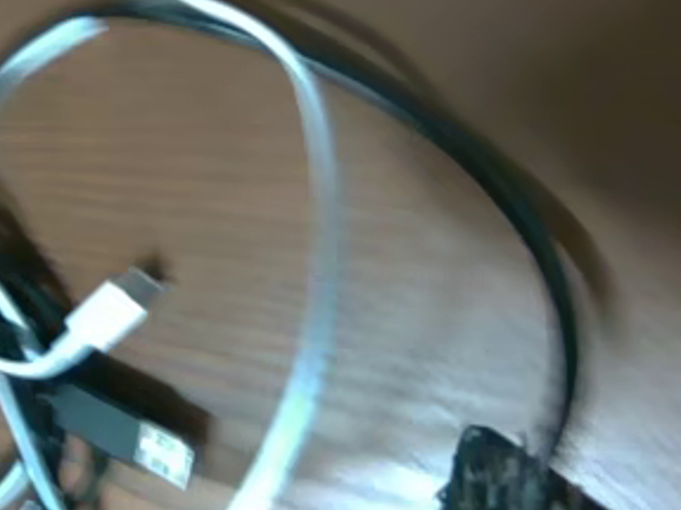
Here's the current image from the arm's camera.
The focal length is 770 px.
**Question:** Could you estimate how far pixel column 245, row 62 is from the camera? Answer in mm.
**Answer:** about 179 mm

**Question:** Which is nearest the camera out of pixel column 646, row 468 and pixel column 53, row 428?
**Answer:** pixel column 646, row 468

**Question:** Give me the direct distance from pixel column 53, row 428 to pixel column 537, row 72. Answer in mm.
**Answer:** about 148 mm

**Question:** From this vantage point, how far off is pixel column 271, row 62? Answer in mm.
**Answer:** about 177 mm

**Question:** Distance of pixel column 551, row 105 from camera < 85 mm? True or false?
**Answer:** false

